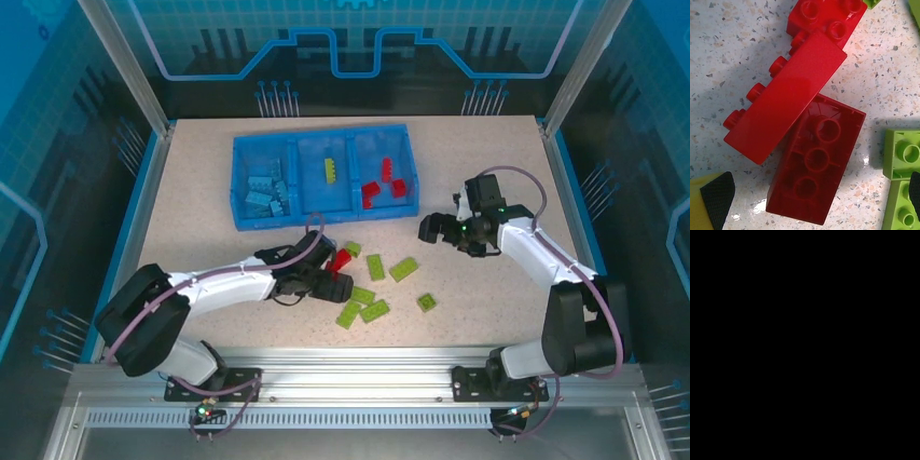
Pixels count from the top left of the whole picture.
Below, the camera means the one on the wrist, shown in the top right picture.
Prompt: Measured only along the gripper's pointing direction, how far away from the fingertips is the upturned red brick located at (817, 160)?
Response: It's 10 mm.

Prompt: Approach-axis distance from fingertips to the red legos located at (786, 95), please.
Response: 8 mm ahead.

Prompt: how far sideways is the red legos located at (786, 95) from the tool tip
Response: My estimate is 16 mm left.

